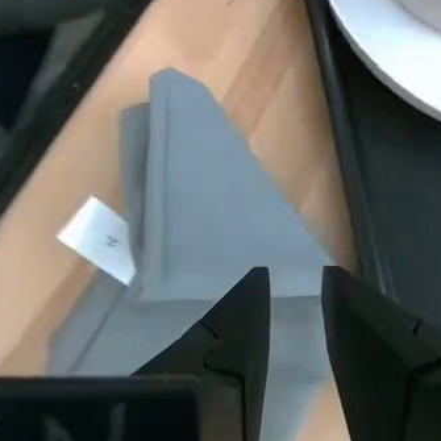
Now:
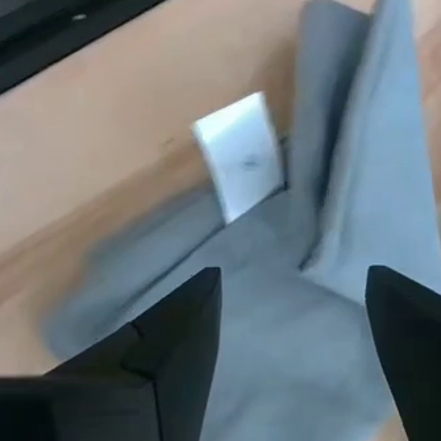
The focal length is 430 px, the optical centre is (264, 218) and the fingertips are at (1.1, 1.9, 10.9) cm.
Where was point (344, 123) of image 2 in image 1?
[146, 189]
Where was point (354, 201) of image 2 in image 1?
[169, 236]
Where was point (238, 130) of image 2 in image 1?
[92, 226]
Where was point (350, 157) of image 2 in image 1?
[153, 209]
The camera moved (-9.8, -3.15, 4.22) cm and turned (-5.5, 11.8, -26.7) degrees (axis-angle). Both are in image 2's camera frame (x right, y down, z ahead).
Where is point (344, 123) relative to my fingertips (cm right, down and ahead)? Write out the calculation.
In image 1: (146, 189)
Lens distortion: small
Corrected for the turn = (146, 189) rotated by (5.5, -11.8, 26.7) degrees = (83, 68)
Parallax in x = 83 - 344 = -261 px
Pixels from centre = 83 - 264 = -181 px
Depth = (focal length × move right - pixels from centre × move ahead) / parallax = (430 × (-9.8) - (-181) × 4.22) / (-261) = (-4214 - (-763.82)) / (-261) = -3450.18 / (-261) = 13.2 cm
Right of the camera = (x - centre x) × depth / focal length = (344 - 264) × 13.2 / 430 = 2.5 cm
Down from the camera = (y - centre y) × depth / focal length = (123 - 218) × 13.2 / 430 = -2.9 cm
Offset = (right, down, depth) - fingertips = (2.5, -2.9, 13.2) - (1.1, 1.9, 10.9) = (1.4, -4.8, 2.3) cm
Between the fingers? no
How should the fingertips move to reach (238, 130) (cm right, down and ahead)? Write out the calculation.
In image 1: (92, 226)
Lens distortion: small
Corrected for the turn = (92, 226) rotated by (5.5, -11.8, 26.7) degrees = (6, 74)
Parallax in x = 6 - 238 = -232 px
Pixels from centre = 6 - 264 = -258 px
Depth = (focal length × move right - pixels from centre × move ahead) / parallax = (430 × (-9.8) - (-258) × 4.22) / (-232) = (-4214 - (-1088.76)) / (-232) = -3125.24 / (-232) = 13.5 cm
Right of the camera = (x - centre x) × depth / focal length = (238 - 264) × 13.5 / 430 = -0.8 cm
Down from the camera = (y - centre y) × depth / focal length = (130 - 218) × 13.5 / 430 = -2.8 cm
Offset = (right, down, depth) - fingertips = (-0.8, -2.8, 13.5) - (1.1, 1.9, 10.9) = (-1.9, -4.7, 2.6) cm
Between the fingers? no
